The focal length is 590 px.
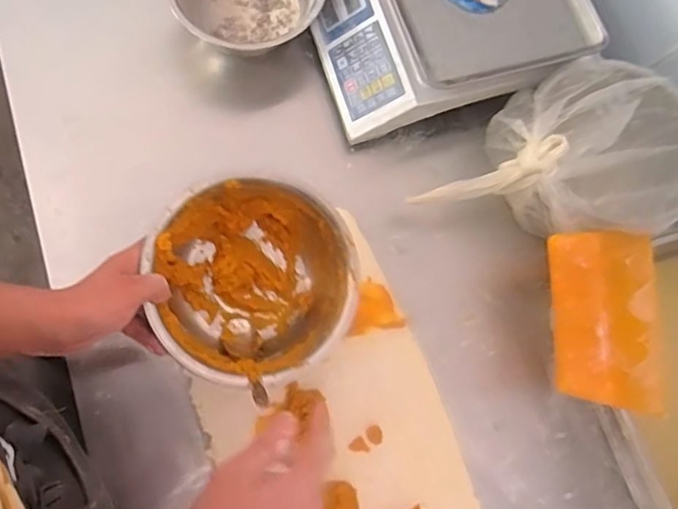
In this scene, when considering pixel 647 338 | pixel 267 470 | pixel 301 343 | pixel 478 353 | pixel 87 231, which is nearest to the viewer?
pixel 267 470

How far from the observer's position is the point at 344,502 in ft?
2.215

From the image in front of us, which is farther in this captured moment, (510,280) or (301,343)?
(510,280)

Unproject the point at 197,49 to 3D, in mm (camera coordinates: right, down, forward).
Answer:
(-215, -313, 847)

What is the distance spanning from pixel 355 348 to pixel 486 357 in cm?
16.3

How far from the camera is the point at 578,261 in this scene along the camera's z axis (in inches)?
26.83

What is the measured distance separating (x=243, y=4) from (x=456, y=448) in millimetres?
647

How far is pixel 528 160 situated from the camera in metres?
0.671

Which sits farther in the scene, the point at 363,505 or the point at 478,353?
the point at 478,353

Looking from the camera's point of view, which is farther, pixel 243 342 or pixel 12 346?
pixel 243 342

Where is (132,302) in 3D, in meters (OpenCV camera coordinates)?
(-0.184, 0.042, 0.502)

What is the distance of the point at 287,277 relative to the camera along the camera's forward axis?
65.1cm

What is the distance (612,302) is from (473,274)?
15.3 cm

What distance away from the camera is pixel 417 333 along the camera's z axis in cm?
74.3

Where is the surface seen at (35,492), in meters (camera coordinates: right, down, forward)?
(-0.218, 0.170, 0.404)

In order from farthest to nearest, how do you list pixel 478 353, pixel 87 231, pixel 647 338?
pixel 87 231 > pixel 478 353 > pixel 647 338

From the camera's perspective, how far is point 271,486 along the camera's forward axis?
44.2 centimetres

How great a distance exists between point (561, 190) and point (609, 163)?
7.1 cm

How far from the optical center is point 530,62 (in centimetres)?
71.4

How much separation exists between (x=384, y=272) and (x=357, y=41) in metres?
0.301

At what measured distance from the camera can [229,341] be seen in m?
0.612

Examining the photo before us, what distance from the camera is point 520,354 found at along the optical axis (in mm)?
765

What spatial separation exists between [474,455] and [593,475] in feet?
0.454
